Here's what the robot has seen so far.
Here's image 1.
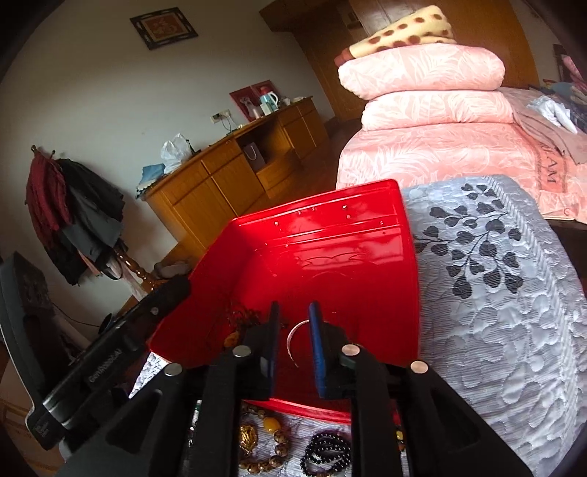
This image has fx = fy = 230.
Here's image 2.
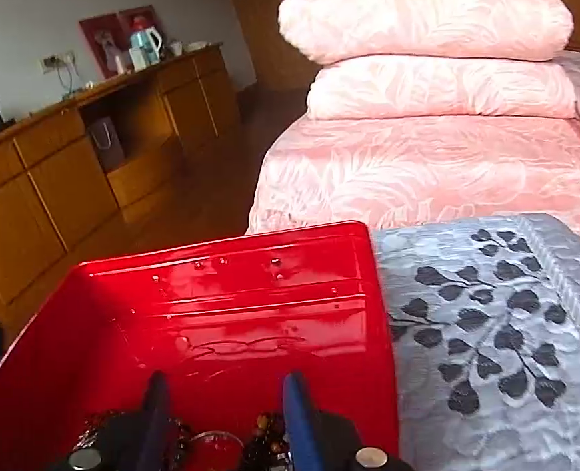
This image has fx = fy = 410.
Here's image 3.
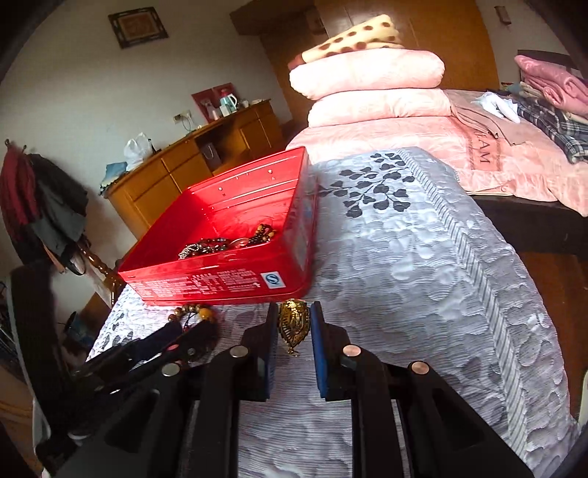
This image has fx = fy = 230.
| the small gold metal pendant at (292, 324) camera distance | 11.0 cm |
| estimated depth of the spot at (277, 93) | 332.1 cm |
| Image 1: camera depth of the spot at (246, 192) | 180.7 cm |
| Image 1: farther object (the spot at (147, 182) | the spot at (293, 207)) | The spot at (147, 182) |
